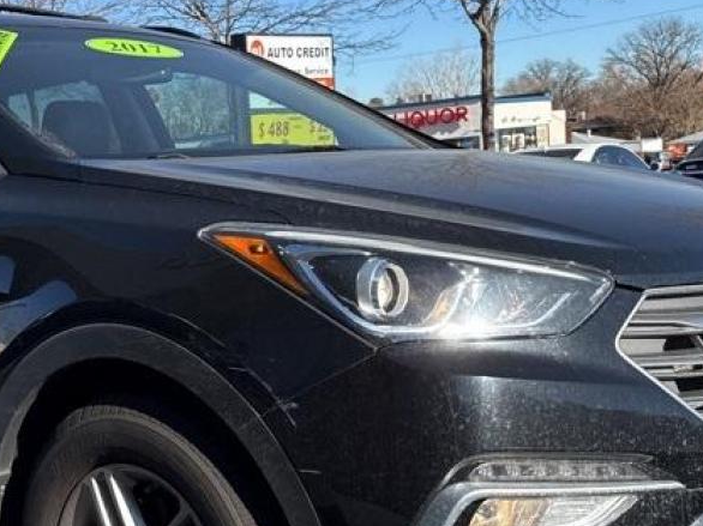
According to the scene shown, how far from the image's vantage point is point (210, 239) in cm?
259

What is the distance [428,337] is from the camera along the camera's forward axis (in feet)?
7.74

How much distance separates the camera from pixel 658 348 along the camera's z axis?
2.50 meters

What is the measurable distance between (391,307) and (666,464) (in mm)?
591

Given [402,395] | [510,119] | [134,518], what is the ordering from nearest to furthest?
[402,395]
[134,518]
[510,119]

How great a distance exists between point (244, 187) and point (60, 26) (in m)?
1.51

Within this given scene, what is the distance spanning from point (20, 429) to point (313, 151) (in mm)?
1189

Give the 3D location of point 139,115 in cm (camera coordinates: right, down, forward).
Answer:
(-60, -42, 349)

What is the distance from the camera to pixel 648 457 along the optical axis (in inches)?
94.9

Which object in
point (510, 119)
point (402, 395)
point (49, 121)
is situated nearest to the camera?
point (402, 395)

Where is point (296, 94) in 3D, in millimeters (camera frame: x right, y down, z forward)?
(-187, -571, 4238)

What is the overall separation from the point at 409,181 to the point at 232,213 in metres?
0.50

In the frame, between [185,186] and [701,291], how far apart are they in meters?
1.09

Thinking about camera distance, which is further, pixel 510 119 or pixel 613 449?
pixel 510 119

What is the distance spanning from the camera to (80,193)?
2.85 meters

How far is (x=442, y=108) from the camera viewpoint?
5235cm

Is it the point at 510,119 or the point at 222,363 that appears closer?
the point at 222,363

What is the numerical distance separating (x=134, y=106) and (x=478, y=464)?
169cm

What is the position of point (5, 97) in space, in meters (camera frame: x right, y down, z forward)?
(-0.92, -0.44, 3.26)

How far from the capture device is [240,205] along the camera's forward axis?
262 centimetres

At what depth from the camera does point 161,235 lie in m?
2.65

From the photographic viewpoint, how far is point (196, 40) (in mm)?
4379

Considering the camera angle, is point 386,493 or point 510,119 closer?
point 386,493
